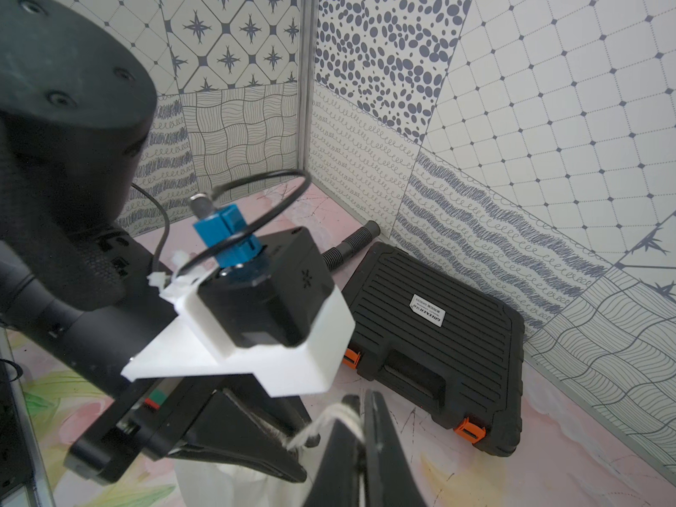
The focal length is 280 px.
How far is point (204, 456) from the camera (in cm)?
13.5
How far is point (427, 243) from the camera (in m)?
0.738
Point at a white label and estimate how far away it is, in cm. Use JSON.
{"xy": [423, 307], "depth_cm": 57.5}
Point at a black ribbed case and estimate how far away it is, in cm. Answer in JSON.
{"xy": [452, 366], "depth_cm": 50.1}
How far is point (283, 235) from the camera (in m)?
0.097
